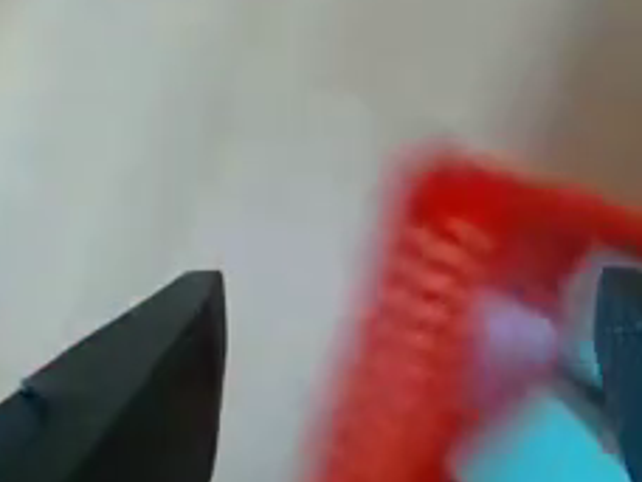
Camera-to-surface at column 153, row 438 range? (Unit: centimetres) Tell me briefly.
Approximately 7.9 cm.
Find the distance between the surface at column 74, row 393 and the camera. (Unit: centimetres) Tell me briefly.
About 7.5 cm.
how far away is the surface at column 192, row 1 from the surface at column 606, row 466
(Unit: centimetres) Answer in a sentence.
It's about 15.8 cm.
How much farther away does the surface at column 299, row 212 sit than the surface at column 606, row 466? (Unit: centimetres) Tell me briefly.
Roughly 5.2 cm.
